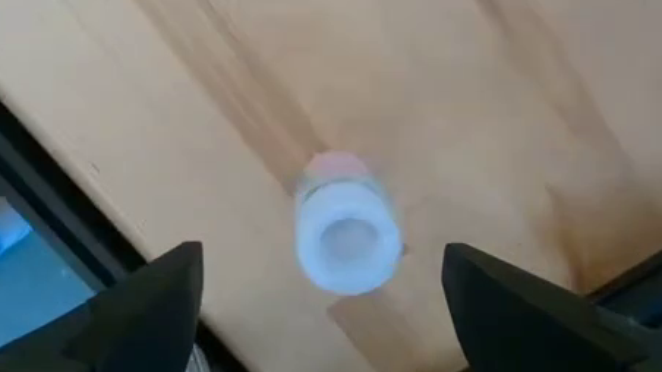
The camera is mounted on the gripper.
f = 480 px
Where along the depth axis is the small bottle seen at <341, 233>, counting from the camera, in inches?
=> Maybe 5.7 in.
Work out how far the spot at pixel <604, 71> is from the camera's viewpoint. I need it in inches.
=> The camera is 7.6 in from the spot at pixel <604, 71>.
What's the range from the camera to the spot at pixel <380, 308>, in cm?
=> About 22.0 cm.
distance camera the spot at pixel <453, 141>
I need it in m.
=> 0.199 m, roughly.
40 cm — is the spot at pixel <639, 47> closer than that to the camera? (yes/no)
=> yes
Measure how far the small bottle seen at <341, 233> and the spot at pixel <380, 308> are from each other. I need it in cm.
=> It's about 8.8 cm.
